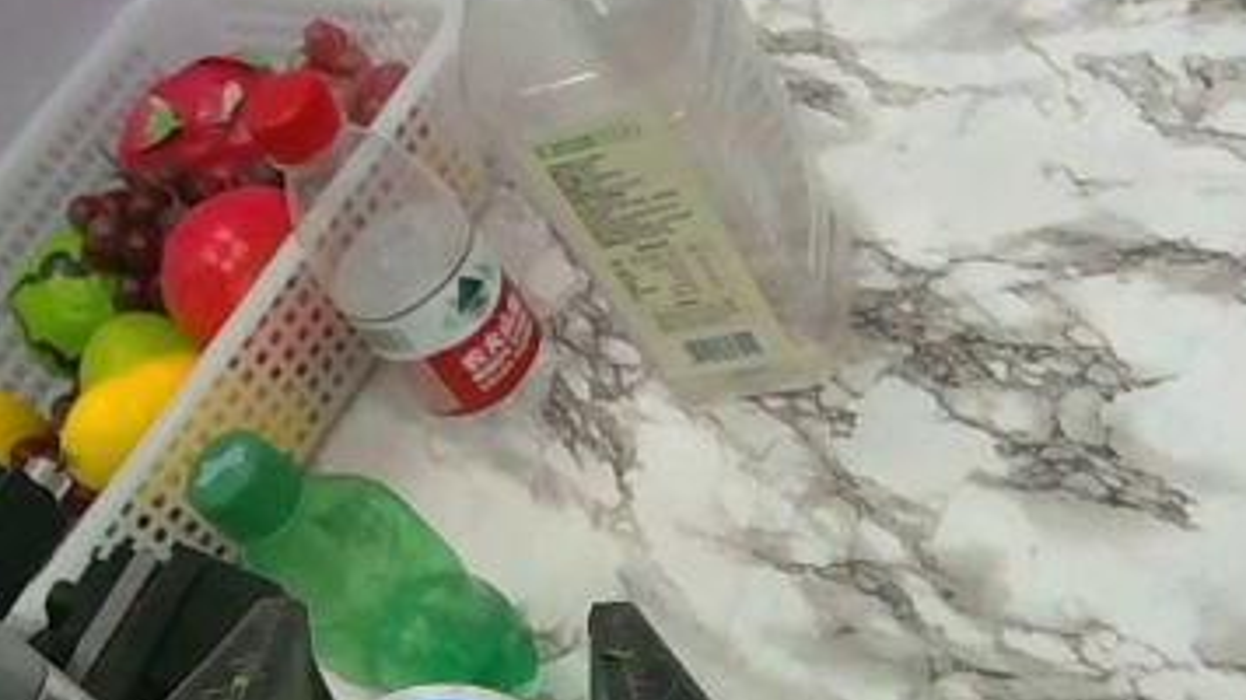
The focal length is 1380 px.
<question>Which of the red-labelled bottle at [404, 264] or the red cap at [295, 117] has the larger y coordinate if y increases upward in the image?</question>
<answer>The red cap</answer>
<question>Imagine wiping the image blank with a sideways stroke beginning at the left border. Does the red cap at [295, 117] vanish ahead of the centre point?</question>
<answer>Yes</answer>
